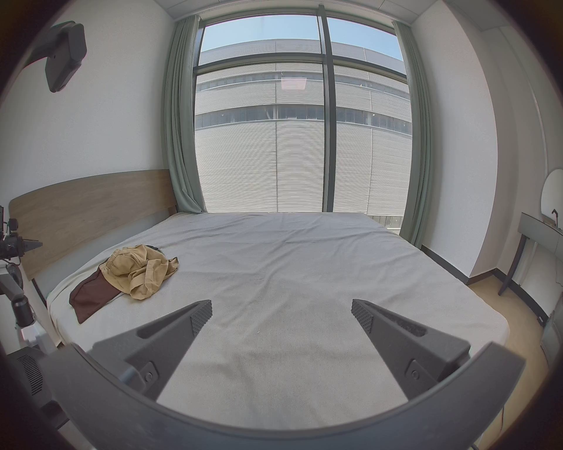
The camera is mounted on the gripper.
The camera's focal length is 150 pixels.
How far does the camera sit from the spot at pixel (219, 99)? The camera's distance to the spot at pixel (219, 99) comes out to 122 centimeters.
How far does the camera sit from the spot at pixel (297, 146)? The camera's distance to the spot at pixel (297, 146) comes out to 141 centimeters.
How far does the camera sit from the spot at pixel (177, 295)? The camera's distance to the spot at pixel (177, 295) comes out to 43 centimeters.
How far does the camera sit from the spot at pixel (325, 216)? The camera's distance to the spot at pixel (325, 216) comes out to 131 centimeters.
How far does the camera sit from the spot at pixel (253, 180)? The camera's distance to the spot at pixel (253, 180) comes out to 149 centimeters.
How far does the camera sit from the spot at pixel (198, 275)? The camera's distance to the spot at pixel (198, 275) comes out to 53 centimeters.
